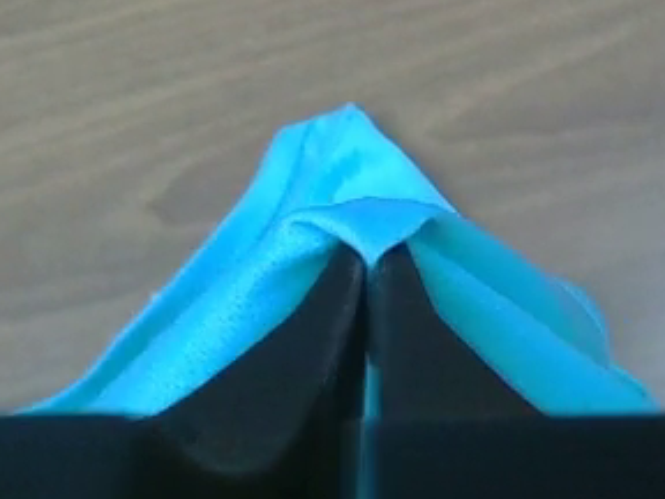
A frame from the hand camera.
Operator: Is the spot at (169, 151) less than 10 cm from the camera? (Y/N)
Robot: N.
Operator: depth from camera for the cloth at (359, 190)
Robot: The depth is 33.0 cm.
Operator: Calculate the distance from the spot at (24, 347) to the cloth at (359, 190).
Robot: roughly 13.7 cm
